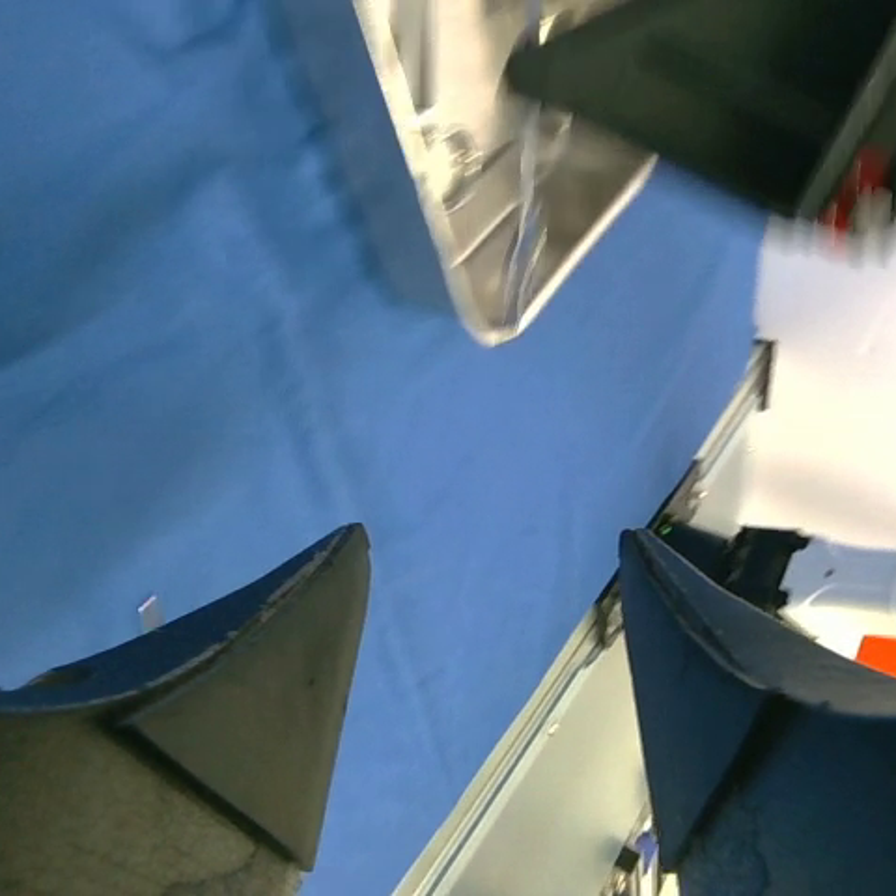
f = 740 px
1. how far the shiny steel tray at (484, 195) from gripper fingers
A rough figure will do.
Looks like 0.21 m.
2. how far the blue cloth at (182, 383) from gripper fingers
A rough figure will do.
Looks like 0.12 m.
